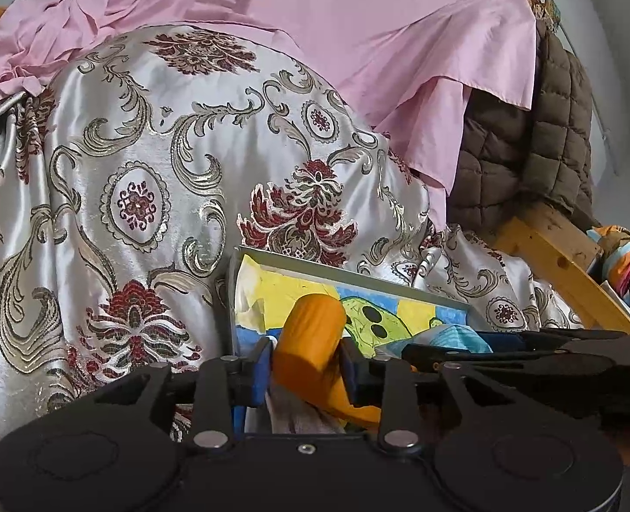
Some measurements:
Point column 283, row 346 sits 12.9 cm from the camera.
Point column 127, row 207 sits 22.2 cm from the camera.
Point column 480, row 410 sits 6.6 cm from the camera.
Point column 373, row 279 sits 36.4 cm from the camera.
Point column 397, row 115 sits 70.1 cm from the camera.
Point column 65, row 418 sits 5.3 cm from the camera.
